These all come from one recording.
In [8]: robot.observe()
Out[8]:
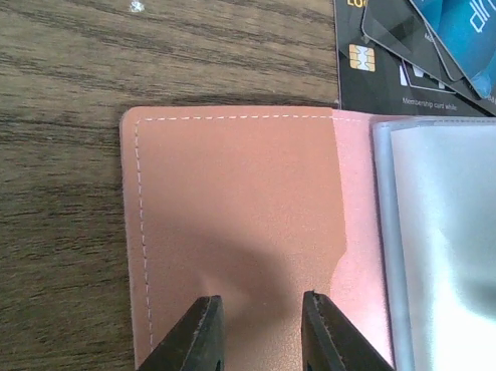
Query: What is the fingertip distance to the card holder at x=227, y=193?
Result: approx. 3.2 centimetres
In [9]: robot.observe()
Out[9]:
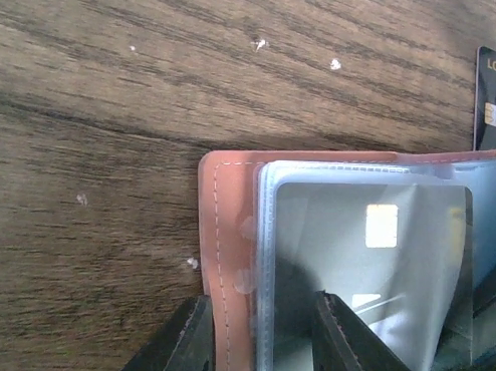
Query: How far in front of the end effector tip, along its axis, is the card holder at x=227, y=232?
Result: approx. 1.1 centimetres
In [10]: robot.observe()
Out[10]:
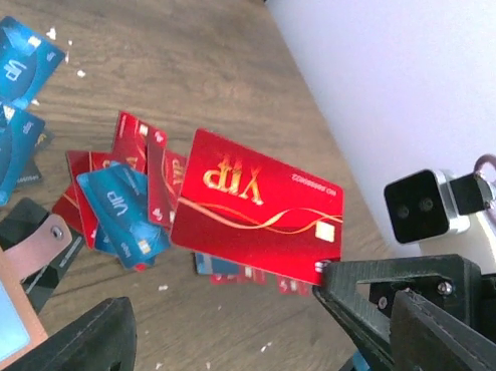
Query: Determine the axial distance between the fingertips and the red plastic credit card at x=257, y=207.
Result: approx. 7.9 centimetres
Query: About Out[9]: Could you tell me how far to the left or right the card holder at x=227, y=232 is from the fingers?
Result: 0.9 centimetres left
